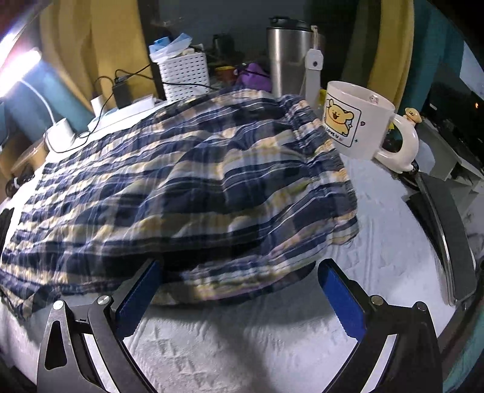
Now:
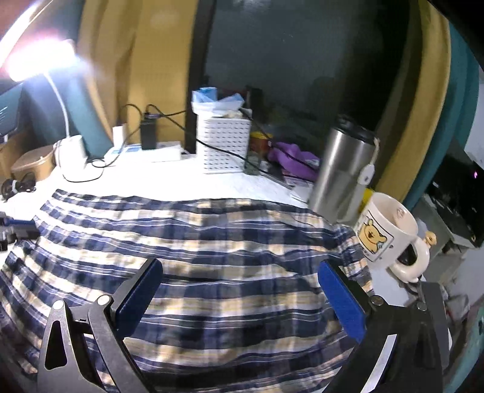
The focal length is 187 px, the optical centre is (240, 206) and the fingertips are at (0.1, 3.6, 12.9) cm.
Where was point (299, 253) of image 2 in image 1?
[245, 128]
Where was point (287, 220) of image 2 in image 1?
[227, 100]
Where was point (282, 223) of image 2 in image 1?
[228, 106]
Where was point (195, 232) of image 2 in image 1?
[157, 136]
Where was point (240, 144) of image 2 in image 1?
[200, 75]
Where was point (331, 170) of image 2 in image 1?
[281, 65]
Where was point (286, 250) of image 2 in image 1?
[236, 131]
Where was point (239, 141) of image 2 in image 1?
[198, 73]
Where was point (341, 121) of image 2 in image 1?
[273, 21]
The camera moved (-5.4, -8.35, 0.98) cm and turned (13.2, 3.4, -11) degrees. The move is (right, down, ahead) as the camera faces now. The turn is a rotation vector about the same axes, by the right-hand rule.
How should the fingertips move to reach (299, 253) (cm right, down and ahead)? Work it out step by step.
In image 1: (245, 128)
Lens distortion: too large to triangulate
Estimated depth ≈ 18.2 cm
Right of the camera ≈ 6.1 cm
Down from the camera ≈ 4.9 cm
From the fingertips = (right, down, depth) - fingertips = (6.1, 4.9, 18.2) - (0.1, 3.6, 12.9) = (6.0, 1.3, 5.3) cm
Between the fingers? no
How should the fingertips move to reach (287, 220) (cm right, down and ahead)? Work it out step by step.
In image 1: (227, 100)
Lens distortion: too large to triangulate
Estimated depth ≈ 19.0 cm
Right of the camera = (x - centre x) · depth / focal length = (287 - 240) · 19.0 / 187 = 4.8 cm
Down from the camera = (y - centre y) · depth / focal length = (220 - 206) · 19.0 / 187 = 1.4 cm
From the fingertips = (right, down, depth) - fingertips = (4.8, 1.4, 19.0) - (0.1, 3.6, 12.9) = (4.7, -2.2, 6.1) cm
Between the fingers? no
